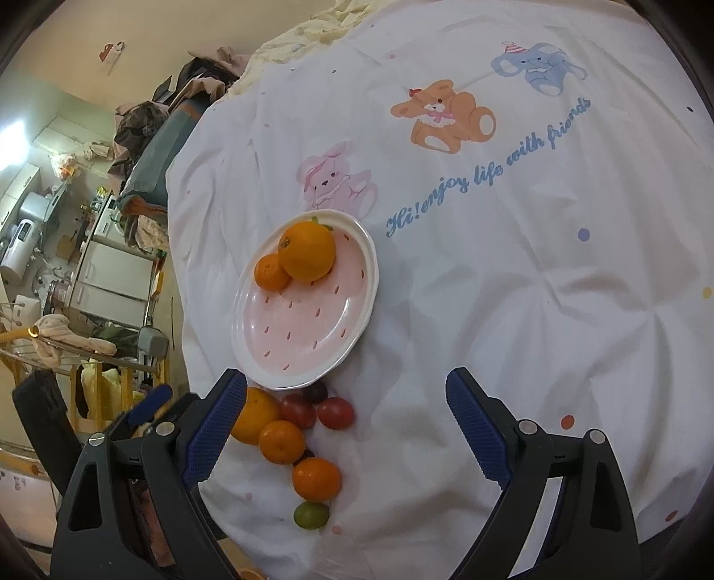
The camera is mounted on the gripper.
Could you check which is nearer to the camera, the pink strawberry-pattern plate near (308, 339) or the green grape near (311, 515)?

green grape

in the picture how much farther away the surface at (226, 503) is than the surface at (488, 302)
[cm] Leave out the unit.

6.7

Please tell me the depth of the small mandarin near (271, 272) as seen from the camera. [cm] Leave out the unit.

30.2

